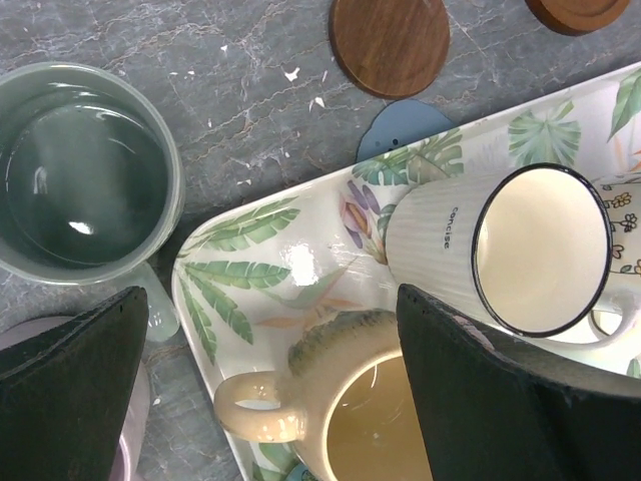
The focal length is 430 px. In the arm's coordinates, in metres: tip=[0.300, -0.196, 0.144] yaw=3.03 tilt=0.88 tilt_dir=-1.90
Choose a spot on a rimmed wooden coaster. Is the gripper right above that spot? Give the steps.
Rimmed wooden coaster: pixel (391, 35)
Where the gripper would land: (220, 265)
Gap right in the image ≈ 0.117 m
Gap up in the image ≈ 0.154 m
Image right, in the arm's axes = (cos(yaw), sin(yaw)) = (cos(3.03), sin(3.03)) = (-0.994, 0.111)
Image up, in the arm's axes = (-sin(yaw), cos(yaw)) = (-0.111, -0.994)
Move = gap right × image right + gap up × image up = 0.117 × (-0.994, 0.111) + 0.154 × (-0.111, -0.994) = (-0.133, -0.140) m
Target = tip + move = (0.300, -0.196) + (-0.133, -0.140) = (0.167, -0.336) m
Length of the move = √((-0.133)² + (-0.140)²) = 0.193 m
Lined up (within 0.02 m)? 0.193 ≥ 0.02, so no
